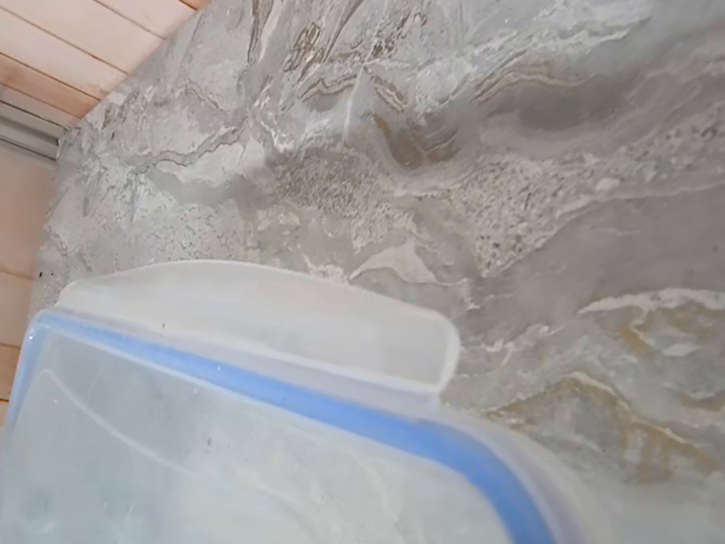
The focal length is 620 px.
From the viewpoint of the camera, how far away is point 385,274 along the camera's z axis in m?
0.223

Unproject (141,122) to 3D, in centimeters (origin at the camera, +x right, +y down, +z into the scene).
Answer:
(-16.3, -10.1, 43.7)

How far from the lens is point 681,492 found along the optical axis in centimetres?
14.6

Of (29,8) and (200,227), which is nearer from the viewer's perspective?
(200,227)

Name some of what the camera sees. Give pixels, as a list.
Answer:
- lid (199, 521)

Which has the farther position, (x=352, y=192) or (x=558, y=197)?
(x=352, y=192)

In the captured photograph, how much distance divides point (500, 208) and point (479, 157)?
0.019 meters

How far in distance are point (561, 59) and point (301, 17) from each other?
0.494ft

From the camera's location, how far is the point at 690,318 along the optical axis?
0.154m

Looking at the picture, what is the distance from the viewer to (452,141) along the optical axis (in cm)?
21.8

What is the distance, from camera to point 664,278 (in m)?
0.160

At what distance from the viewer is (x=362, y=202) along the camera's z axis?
9.53 inches

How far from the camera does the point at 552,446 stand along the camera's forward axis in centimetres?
16.7

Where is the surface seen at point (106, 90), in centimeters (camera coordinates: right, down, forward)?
(-23.7, -15.5, 54.6)

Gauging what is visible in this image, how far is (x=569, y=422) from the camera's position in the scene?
0.166 metres

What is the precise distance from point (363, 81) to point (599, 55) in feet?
0.316

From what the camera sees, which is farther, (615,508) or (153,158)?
(153,158)

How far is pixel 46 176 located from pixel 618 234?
615 millimetres
